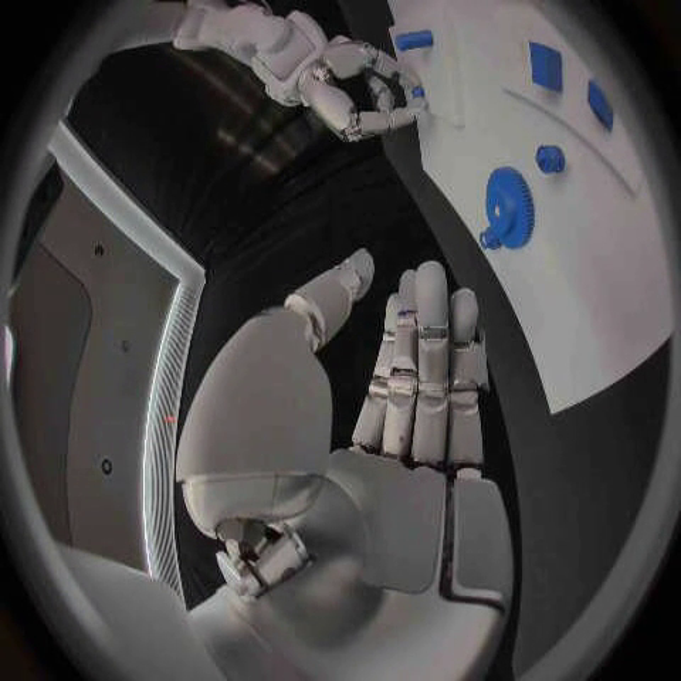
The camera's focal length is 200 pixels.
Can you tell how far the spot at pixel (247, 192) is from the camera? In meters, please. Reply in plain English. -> From where the picture was taken, the spot at pixel (247, 192) is about 1.09 meters away.
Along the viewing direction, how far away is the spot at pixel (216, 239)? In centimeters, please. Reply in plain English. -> Relative to the camera, the spot at pixel (216, 239) sits at a depth of 130 centimeters.
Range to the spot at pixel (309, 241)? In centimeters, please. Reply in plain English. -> The spot at pixel (309, 241) lies at roughly 102 centimeters from the camera.
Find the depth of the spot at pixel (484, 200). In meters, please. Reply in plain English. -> In camera coordinates, the spot at pixel (484, 200) has a depth of 0.16 meters.
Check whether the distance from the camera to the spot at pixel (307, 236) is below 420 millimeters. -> No
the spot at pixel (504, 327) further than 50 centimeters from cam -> No
